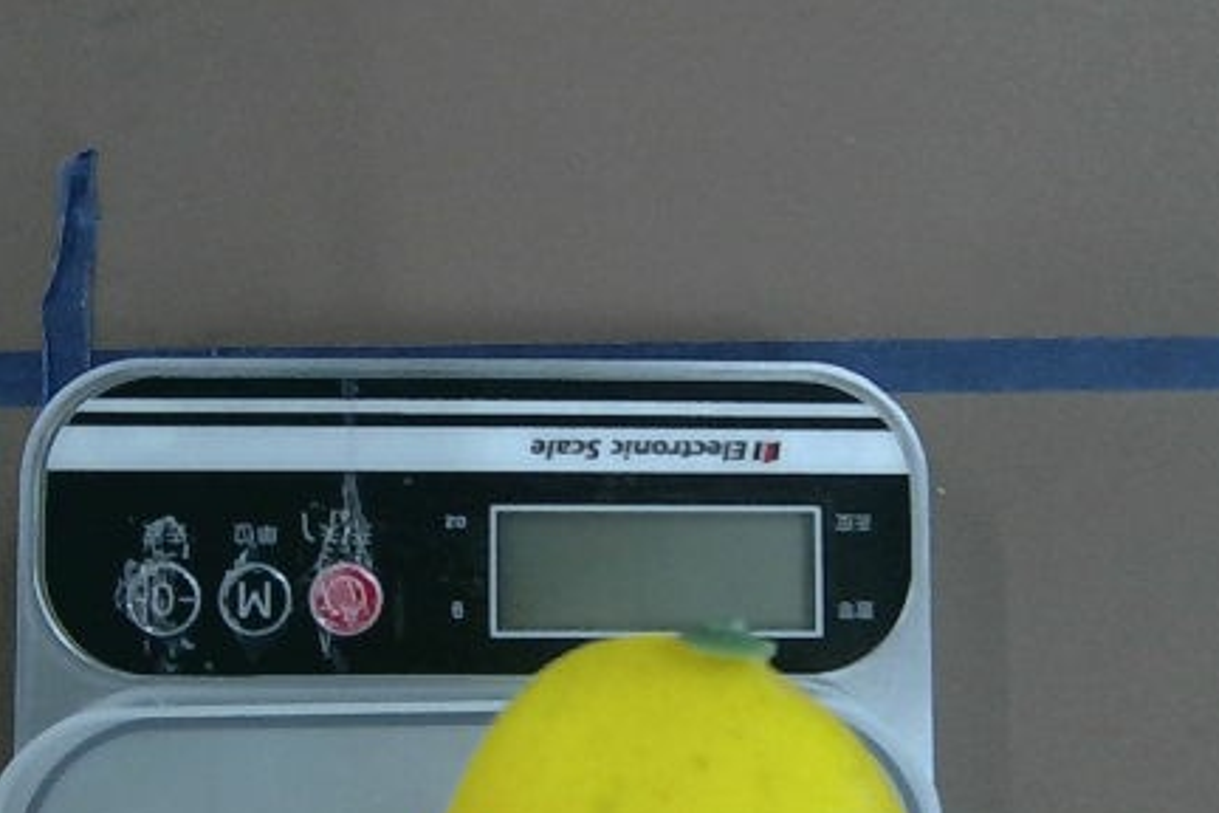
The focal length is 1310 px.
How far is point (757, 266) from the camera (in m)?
0.235
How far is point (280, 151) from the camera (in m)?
0.233
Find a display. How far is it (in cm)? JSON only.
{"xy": [656, 571], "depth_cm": 21.1}
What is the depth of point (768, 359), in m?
0.235
